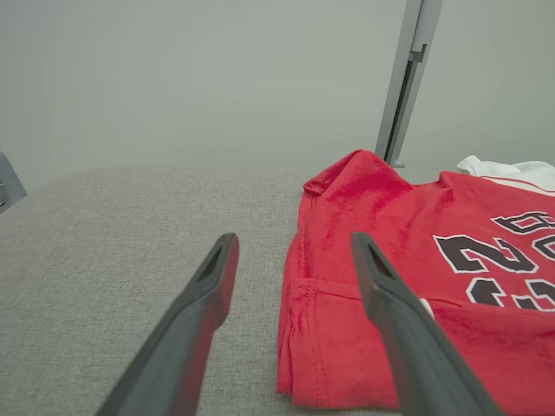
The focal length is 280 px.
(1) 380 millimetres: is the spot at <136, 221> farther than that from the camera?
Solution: no
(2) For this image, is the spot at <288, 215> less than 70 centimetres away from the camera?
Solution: yes
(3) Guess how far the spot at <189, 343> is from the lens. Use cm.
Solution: 6.5 centimetres
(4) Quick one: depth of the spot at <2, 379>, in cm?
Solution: 16.3 centimetres
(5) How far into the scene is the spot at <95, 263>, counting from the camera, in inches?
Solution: 9.5 inches
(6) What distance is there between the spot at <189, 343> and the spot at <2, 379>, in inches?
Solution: 7.3 inches
